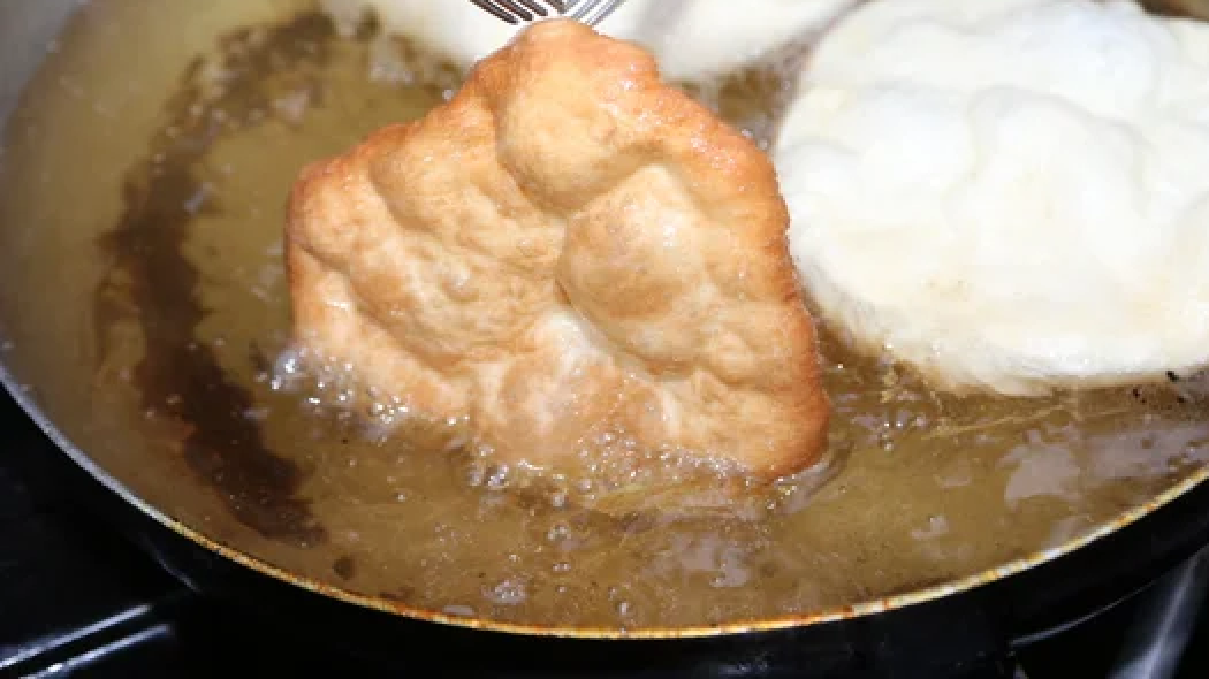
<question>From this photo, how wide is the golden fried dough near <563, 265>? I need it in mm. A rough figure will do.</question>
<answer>138</answer>
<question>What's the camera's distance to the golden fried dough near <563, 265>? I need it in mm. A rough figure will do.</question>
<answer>529</answer>
